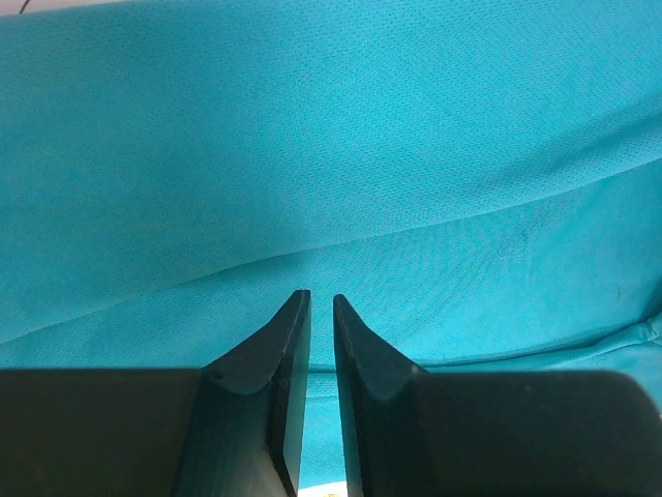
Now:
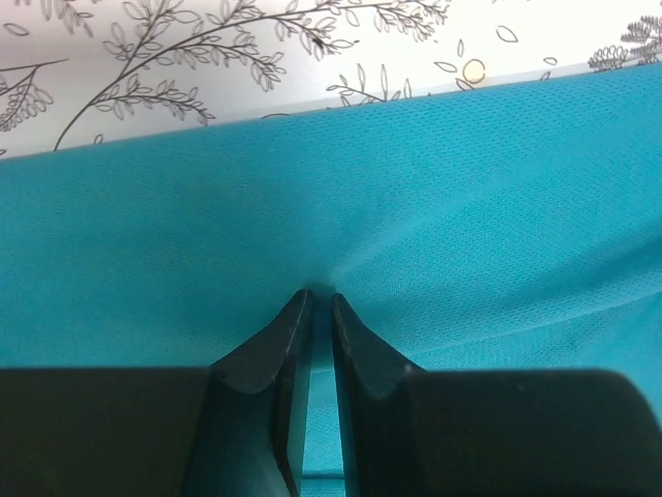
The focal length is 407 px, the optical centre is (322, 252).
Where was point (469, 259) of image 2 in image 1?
[428, 147]
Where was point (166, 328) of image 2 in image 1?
[142, 219]
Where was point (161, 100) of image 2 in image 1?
out of view
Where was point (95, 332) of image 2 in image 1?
[71, 224]
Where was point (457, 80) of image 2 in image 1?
out of view
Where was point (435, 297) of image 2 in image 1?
[399, 186]
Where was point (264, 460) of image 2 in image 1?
on the gripper
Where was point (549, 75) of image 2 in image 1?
out of view
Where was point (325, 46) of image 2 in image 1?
out of view
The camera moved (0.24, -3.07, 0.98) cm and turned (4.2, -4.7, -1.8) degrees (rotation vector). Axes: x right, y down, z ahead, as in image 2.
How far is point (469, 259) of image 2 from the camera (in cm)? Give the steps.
Match in image 1: (428, 147)
Lens distortion: small
Corrected for the turn = (428, 147) rotated by (-4.2, 4.7, 1.8) degrees = (465, 180)
Parallax in y = 180 - 259 = -79 px
Pixels from centre = 180 - 252 = -72 px
Depth = (focal length × move down - pixels from centre × move ahead) / parallax = (407 × (-3.07) - (-72) × 0.98) / (-79) = (-1249.49 - (-70.56)) / (-79) = -1178.93 / (-79) = 14.9 cm
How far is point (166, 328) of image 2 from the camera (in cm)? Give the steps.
Match in image 1: (142, 219)
Lens distortion: small
Corrected for the turn = (142, 219) rotated by (-4.2, 4.7, 1.8) degrees = (182, 245)
Parallax in y = 245 - 328 = -83 px
Pixels from centre = 245 - 252 = -7 px
Depth = (focal length × move down - pixels from centre × move ahead) / parallax = (407 × (-3.07) - (-7) × 0.98) / (-83) = (-1249.49 - (-6.86)) / (-83) = -1242.63 / (-83) = 15.0 cm
